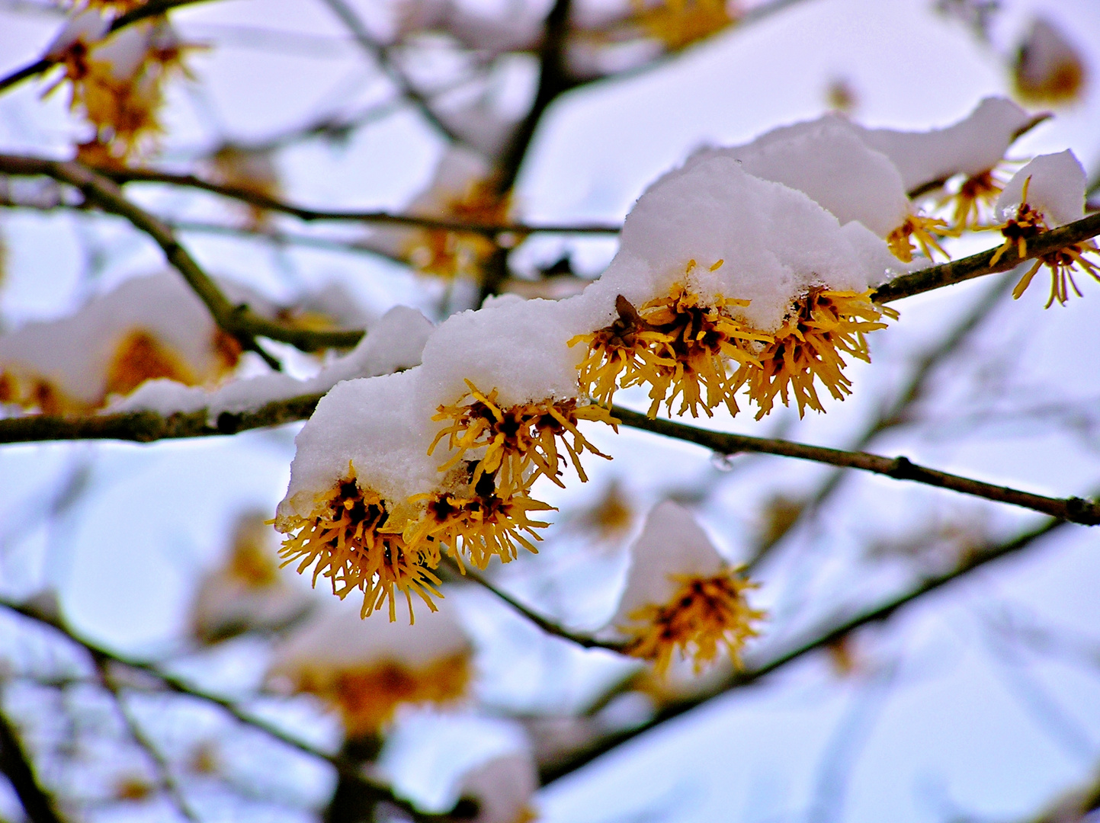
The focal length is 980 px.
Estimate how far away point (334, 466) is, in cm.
10.6
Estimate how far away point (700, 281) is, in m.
0.102
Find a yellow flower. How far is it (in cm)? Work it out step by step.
Location: (373, 664)
Edges: (272, 664), (472, 666)
Span in pixels = √((472 - 272)² + (666 - 664)²) = 200 px
Real span ≈ 4.5 cm
Depth = focal length × real span / span in pixels = 980 × 4.5 / 200 = 22.1 cm
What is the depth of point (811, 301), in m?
0.104
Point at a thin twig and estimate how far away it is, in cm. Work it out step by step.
Location: (800, 651)
Edges: (540, 775), (1064, 523)
Span in pixels = √((1064 - 540)² + (775 - 523)²) = 581 px
Real span ≈ 12.3 cm
Depth = focal length × real span / span in pixels = 980 × 12.3 / 581 = 20.7 cm
